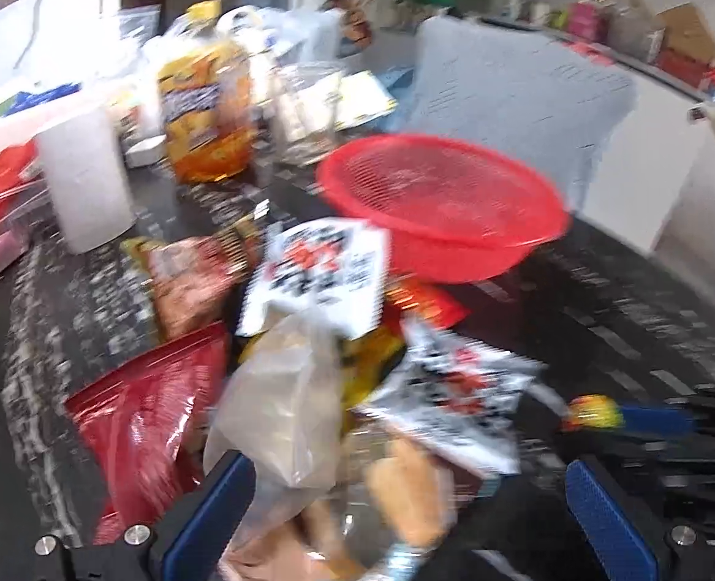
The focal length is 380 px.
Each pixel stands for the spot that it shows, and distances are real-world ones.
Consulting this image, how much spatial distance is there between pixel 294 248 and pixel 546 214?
18.3 cm

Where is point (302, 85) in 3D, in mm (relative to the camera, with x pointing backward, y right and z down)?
(-343, -61, -211)

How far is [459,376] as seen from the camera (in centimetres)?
15.9

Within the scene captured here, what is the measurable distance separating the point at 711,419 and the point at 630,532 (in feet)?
0.44

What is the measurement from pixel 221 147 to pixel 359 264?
0.858ft

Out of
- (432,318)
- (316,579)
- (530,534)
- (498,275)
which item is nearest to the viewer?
(316,579)

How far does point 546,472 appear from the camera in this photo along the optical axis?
152 millimetres

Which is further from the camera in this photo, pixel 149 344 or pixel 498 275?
pixel 498 275

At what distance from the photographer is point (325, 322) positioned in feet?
0.51

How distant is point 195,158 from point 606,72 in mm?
649

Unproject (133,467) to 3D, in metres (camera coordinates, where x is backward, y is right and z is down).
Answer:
(-0.107, -0.084, 0.059)

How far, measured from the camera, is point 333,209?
1.092 feet

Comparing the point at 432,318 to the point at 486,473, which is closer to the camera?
the point at 486,473

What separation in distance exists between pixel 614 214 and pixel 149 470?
179.2 cm

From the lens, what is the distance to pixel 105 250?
0.29 m

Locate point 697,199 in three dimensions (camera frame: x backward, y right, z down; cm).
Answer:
(-162.9, 211.7, -70.5)

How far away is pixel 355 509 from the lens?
0.391 feet

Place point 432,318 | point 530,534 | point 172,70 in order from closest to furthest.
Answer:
point 530,534 → point 432,318 → point 172,70

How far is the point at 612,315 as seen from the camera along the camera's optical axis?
242 millimetres

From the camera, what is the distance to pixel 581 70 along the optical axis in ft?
1.67

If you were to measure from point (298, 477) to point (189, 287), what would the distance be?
4.67 inches

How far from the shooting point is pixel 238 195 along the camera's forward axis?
35.4 cm

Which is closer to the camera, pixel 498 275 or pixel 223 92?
pixel 498 275
